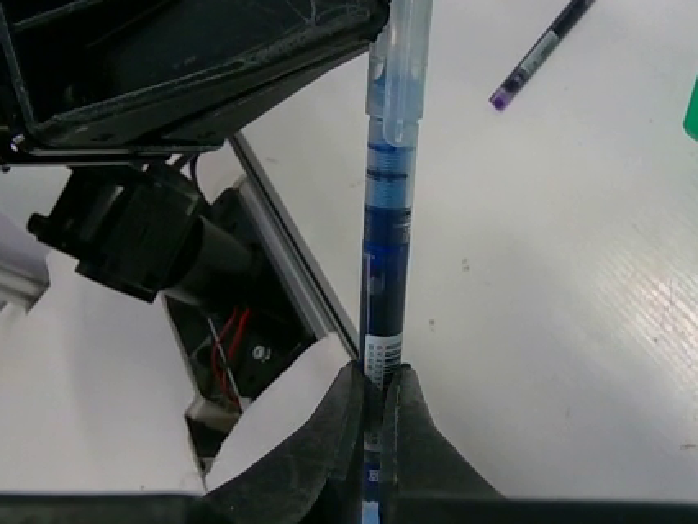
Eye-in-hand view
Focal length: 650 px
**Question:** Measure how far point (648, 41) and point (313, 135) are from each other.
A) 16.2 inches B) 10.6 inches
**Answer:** B)

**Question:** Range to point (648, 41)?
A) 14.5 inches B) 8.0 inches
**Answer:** A)

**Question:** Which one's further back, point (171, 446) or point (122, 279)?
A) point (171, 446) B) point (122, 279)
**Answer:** A)

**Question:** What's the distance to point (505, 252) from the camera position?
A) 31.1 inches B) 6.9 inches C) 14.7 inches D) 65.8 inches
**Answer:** C)

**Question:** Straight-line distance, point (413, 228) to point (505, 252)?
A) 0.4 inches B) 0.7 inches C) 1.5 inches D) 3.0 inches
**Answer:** D)

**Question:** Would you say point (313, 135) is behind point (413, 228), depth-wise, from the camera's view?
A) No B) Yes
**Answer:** B)

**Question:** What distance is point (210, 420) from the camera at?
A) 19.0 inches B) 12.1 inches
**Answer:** A)

